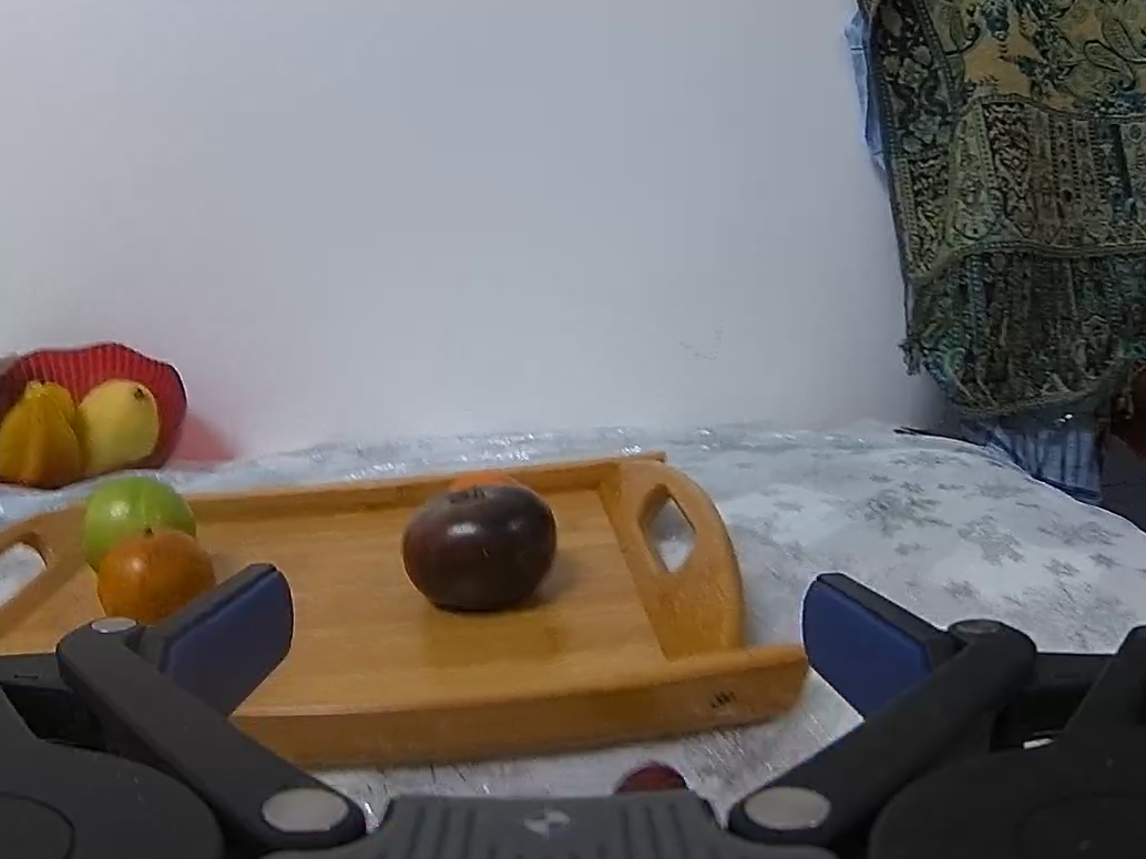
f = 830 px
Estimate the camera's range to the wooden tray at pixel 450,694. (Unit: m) 0.241m
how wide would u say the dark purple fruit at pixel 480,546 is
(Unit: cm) 6.5cm
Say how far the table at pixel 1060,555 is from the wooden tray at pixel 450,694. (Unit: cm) 30.5cm
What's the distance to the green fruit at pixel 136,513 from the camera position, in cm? 35.3cm
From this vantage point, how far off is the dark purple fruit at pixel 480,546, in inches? 12.9in
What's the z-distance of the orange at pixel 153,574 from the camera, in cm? 30.7cm
